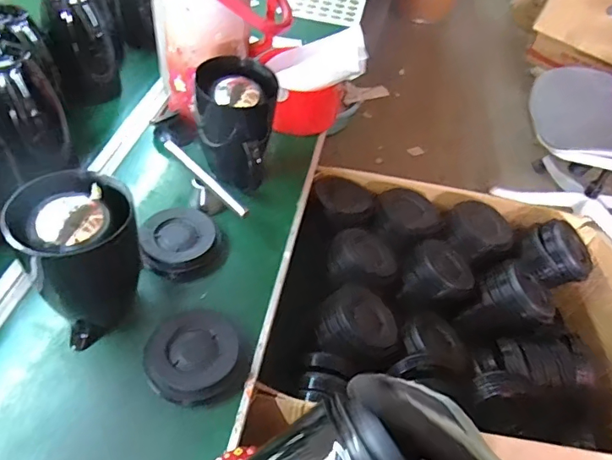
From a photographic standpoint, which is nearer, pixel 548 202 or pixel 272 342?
pixel 272 342

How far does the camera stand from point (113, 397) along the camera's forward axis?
0.579 metres

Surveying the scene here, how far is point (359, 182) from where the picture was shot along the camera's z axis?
0.967 metres

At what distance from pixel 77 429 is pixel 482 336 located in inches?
25.51

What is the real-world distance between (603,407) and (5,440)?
856 millimetres

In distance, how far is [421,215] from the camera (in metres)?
0.904

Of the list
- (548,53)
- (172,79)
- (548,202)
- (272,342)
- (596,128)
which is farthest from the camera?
(548,53)

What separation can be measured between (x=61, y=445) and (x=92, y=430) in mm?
33

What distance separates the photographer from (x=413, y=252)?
0.849m

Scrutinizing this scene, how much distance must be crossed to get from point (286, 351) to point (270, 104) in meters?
0.376

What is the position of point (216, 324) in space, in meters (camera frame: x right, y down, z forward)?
(-0.119, 0.125, 0.639)

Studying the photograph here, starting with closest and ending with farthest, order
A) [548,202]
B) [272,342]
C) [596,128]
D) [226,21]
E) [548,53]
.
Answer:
1. [272,342]
2. [226,21]
3. [596,128]
4. [548,202]
5. [548,53]

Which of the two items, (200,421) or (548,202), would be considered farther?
(548,202)

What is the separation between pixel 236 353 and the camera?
615mm

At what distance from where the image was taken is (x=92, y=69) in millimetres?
942

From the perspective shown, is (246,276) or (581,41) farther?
(581,41)

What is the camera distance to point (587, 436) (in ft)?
2.510

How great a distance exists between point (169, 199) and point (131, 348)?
29.0cm

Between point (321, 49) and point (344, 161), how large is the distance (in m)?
1.315

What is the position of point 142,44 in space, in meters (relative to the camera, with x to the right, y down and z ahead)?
(-0.399, -0.452, 1.171)

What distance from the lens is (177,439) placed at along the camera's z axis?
56.0 centimetres

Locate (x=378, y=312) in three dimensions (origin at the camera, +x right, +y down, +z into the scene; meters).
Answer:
(0.116, 0.132, 0.772)

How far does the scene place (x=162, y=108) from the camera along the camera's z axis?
969 mm
